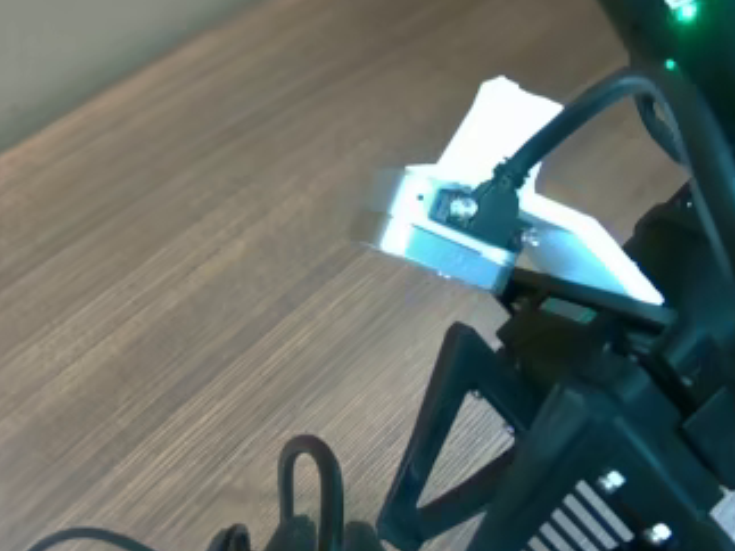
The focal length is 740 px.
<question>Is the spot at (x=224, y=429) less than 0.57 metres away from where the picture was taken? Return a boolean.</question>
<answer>True</answer>
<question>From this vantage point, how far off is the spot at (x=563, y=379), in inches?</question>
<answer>7.5</answer>
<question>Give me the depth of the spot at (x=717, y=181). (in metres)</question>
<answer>0.127</answer>
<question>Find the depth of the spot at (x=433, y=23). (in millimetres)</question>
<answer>625</answer>
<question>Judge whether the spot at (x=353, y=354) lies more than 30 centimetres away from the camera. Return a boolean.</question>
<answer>True</answer>
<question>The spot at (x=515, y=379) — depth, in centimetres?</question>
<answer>25.4</answer>
